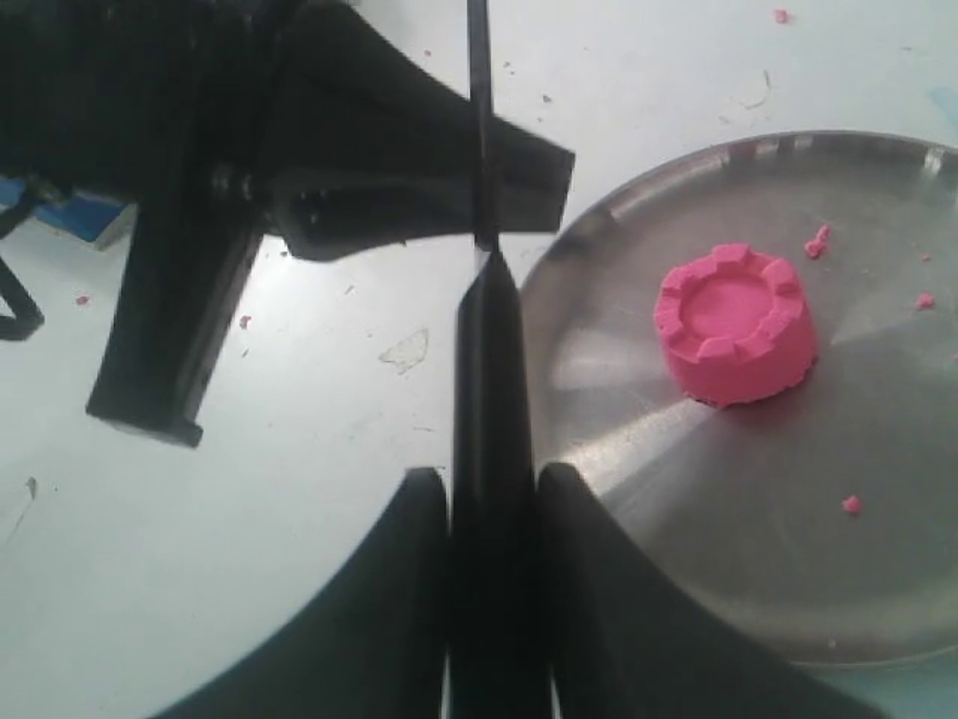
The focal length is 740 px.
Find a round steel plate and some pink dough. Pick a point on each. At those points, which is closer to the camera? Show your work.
Round steel plate: pixel (840, 569), depth: about 28.3 cm
Pink dough: pixel (735, 325), depth: about 32.7 cm
Compare the depths: 28.3 < 32.7
Closer: round steel plate
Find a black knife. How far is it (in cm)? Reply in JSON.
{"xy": [491, 343], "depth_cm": 11.9}
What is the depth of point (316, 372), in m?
0.446
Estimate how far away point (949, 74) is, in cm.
41.2
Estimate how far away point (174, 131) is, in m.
0.184
